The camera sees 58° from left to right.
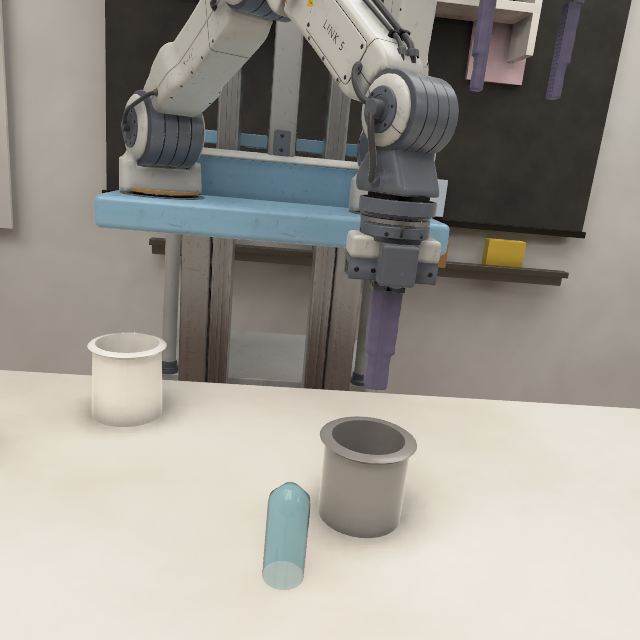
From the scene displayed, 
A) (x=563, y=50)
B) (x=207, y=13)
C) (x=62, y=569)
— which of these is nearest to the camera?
(x=62, y=569)

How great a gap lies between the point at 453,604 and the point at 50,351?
6.229ft

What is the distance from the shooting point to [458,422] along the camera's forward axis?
0.84m

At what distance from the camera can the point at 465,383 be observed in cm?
218.4

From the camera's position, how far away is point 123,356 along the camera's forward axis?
0.70 meters

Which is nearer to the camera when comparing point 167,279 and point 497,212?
point 167,279

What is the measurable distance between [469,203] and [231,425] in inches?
56.14

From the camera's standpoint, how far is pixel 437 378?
217.1 cm

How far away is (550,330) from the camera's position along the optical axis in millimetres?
2147

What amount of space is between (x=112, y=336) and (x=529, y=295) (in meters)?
1.70

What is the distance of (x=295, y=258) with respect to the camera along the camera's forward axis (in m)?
1.92

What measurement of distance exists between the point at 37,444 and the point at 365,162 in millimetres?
494

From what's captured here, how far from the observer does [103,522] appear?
54.6 centimetres

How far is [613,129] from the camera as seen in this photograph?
6.427 ft

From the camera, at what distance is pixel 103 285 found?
6.543 feet

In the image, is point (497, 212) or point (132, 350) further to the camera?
point (497, 212)

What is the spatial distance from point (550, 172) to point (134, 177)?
150.2 centimetres

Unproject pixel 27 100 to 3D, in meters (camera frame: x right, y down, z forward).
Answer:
(-0.924, -0.694, 1.818)

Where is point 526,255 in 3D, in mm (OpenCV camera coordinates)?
(740, -231, 2062)

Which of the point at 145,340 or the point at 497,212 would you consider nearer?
the point at 145,340

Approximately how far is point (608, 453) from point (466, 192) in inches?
50.87

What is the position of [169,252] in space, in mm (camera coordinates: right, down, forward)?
(-324, -145, 1240)

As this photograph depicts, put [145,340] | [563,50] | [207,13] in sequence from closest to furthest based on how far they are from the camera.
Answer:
[563,50]
[207,13]
[145,340]
